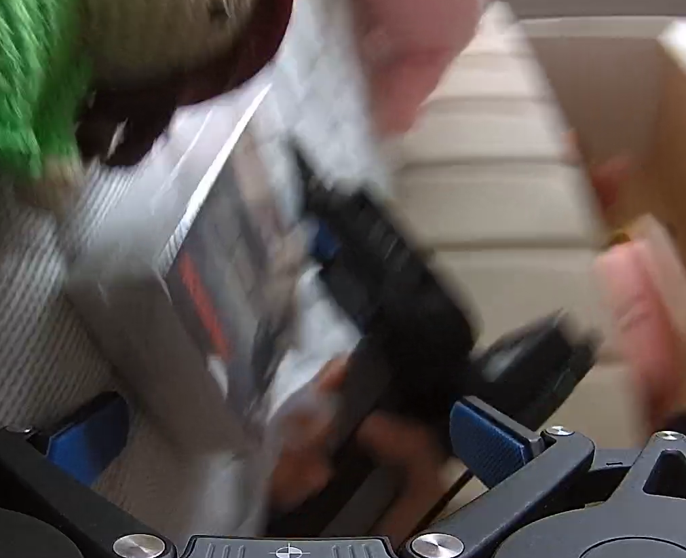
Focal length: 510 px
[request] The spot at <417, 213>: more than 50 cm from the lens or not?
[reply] yes
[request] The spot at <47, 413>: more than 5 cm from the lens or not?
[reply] yes
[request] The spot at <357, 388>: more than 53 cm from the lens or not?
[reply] no
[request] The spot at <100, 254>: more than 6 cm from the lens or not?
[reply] yes
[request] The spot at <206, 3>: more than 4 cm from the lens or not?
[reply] yes
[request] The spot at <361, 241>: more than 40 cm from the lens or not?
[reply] no
